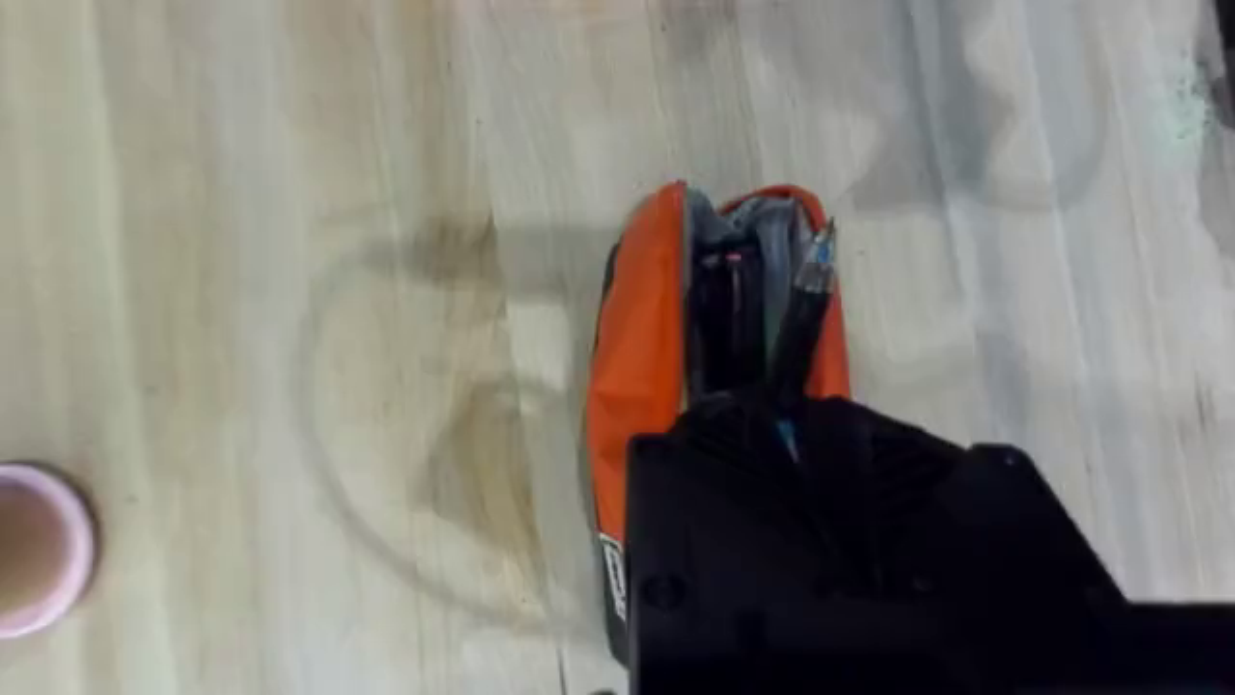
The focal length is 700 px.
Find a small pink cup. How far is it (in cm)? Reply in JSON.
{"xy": [29, 551], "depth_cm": 32.0}
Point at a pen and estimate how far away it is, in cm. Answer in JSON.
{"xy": [805, 305], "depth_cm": 19.0}
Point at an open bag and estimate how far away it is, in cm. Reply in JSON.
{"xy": [647, 394], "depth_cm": 26.5}
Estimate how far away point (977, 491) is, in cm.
14.9
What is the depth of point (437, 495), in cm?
34.3
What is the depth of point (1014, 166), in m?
0.35
